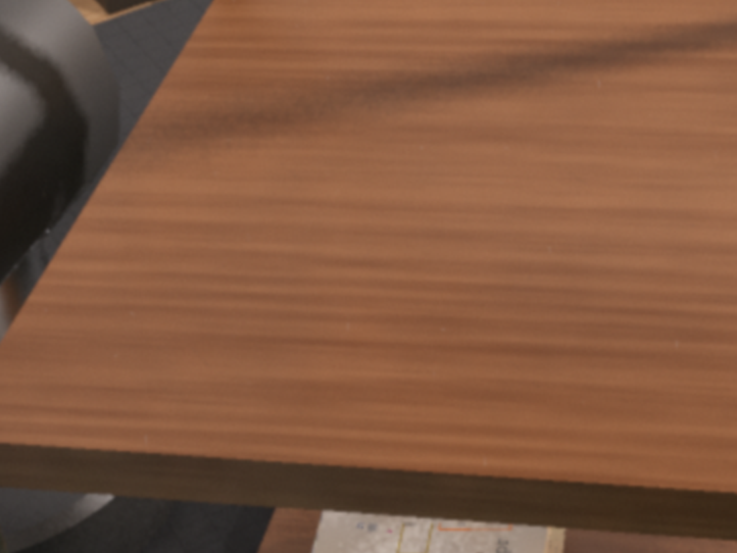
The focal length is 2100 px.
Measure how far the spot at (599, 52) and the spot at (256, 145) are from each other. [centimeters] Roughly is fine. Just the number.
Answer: 9
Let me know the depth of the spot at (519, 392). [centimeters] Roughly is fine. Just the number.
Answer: 44
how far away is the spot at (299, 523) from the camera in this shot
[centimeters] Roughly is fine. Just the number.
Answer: 67
